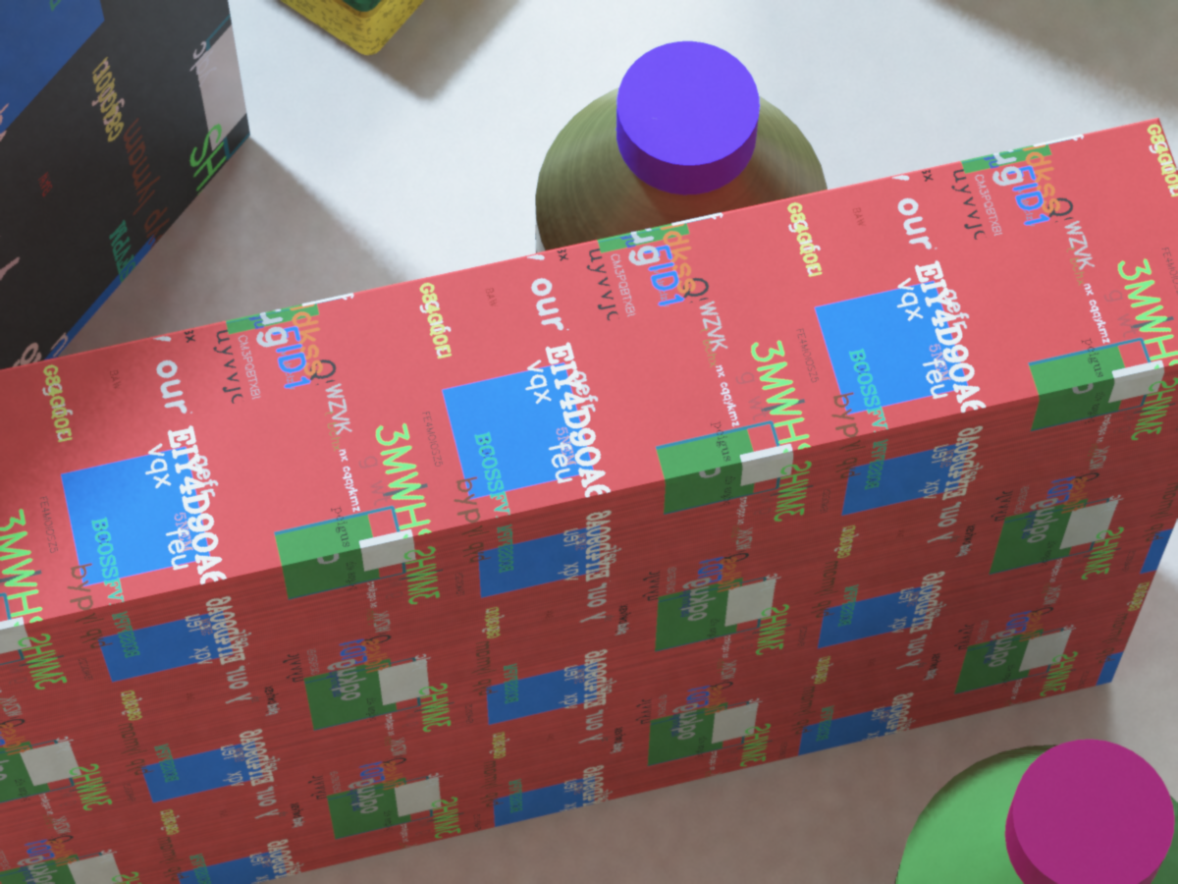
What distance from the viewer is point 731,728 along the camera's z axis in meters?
0.798

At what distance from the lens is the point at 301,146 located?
0.896 metres

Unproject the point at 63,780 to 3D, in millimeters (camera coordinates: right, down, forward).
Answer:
(-109, 70, 723)

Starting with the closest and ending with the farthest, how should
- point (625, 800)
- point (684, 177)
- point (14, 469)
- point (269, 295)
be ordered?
point (14, 469) < point (684, 177) < point (625, 800) < point (269, 295)

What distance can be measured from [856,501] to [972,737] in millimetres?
156

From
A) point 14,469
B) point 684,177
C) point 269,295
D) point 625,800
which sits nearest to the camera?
point 14,469

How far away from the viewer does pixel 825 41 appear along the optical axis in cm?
91.0

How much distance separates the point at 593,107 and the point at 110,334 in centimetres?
16.1

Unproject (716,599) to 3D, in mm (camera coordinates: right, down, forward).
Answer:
(26, 33, 722)

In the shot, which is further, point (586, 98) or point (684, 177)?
point (586, 98)

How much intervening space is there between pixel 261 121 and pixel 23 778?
24.0cm

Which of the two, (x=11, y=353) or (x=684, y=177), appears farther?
(x=11, y=353)

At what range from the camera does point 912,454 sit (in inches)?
26.65

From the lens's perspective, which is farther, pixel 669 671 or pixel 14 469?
pixel 669 671

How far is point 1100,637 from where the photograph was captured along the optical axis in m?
0.805

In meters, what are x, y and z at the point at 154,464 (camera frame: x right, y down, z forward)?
(-0.082, 0.004, 0.661)

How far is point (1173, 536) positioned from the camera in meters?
0.853

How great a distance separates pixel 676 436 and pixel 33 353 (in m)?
0.247

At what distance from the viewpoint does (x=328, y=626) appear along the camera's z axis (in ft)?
2.240

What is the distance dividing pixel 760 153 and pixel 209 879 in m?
0.211

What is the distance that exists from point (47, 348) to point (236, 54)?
0.086 meters

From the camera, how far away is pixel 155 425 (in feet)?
2.179

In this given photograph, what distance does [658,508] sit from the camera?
67.0 centimetres
